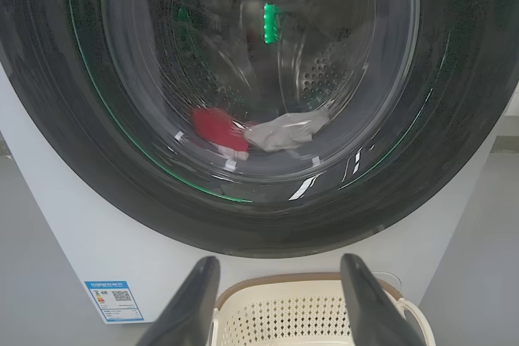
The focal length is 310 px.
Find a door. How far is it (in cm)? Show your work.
Position in the image: (62, 118)
Endpoints: (36, 124), (495, 124)
Size in the image = 495 - 36 = 459 px
Actual size ~ 46.1 cm
Distance from the camera = focal length * actual size / size in the image = 310 * 46.1 / 459 = 31.1 cm
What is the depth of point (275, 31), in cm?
37.7
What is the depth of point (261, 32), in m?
0.379
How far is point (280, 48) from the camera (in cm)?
38.9
